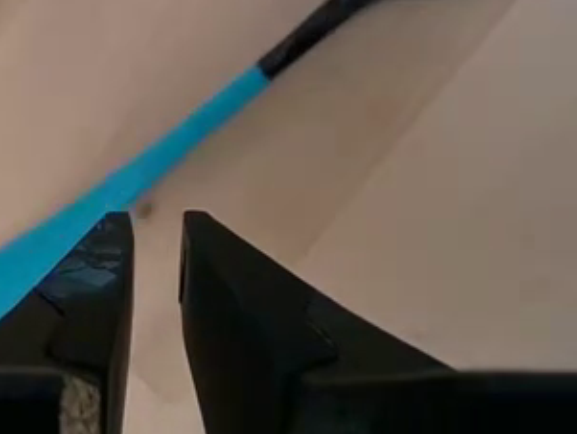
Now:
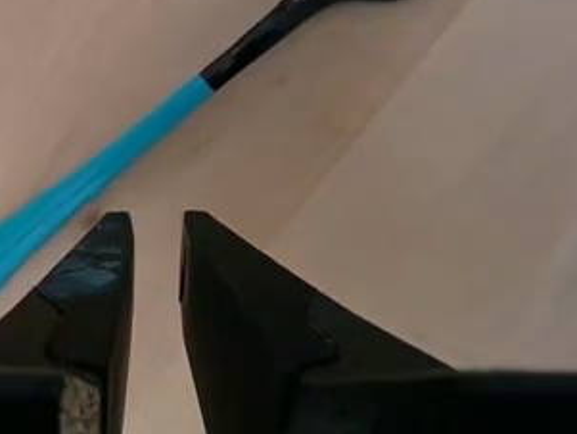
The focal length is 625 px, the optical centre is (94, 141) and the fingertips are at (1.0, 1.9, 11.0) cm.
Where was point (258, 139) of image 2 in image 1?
[313, 128]
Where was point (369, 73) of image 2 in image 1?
[423, 62]
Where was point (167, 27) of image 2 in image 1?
[222, 21]
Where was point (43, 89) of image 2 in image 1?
[101, 82]
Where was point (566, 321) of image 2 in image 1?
out of view
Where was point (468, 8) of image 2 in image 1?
out of view
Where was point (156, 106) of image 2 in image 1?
[212, 97]
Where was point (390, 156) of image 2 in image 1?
[444, 144]
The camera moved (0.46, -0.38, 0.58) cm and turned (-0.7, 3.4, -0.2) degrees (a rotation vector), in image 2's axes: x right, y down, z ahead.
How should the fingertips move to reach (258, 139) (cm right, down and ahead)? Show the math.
Same point in image 1: (313, 128)
Lens distortion: small
Without the rotation = (313, 128) rotated by (0.7, -3.4, 0.2) degrees = (272, 121)
Shift in y = 121 − 139 = -18 px
Pixels from centre = 121 − 141 = -20 px
Depth = (focal length × move down − pixels from centre × move ahead) / shift = (625 × (-0.38) − (-20) × 0.58) / (-18) = (-237.5 − (-11.6)) / (-18) = -225.9 / (-18) = 12.6 cm
Right of the camera = (x − centre x) × depth / focal length = (258 − 94) × 12.6 / 625 = 3.3 cm
Down from the camera = (y − centre y) × depth / focal length = (139 − 141) × 12.6 / 625 = 0.0 cm
From the fingertips = (right, down, depth) − fingertips = (3.3, 0.0, 12.6) − (1.0, 1.9, 11.0) = (2.3, -1.9, 1.6) cm
Between the fingers? no
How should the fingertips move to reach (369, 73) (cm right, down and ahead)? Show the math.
Same point in image 1: (423, 62)
Lens distortion: small, but the parallax is too slight for a reliable depth
Depth by eye ≈ 12.6 cm
Right of the camera = (x − centre x) × depth / focal length = (369 − 94) × 12.6 / 625 = 5.5 cm
Down from the camera = (y − centre y) × depth / focal length = (73 − 141) × 12.6 / 625 = -1.4 cm
From the fingertips = (right, down, depth) − fingertips = (5.5, -1.4, 12.6) − (1.0, 1.9, 11.0) = (4.5, -3.3, 1.6) cm
Between the fingers? no
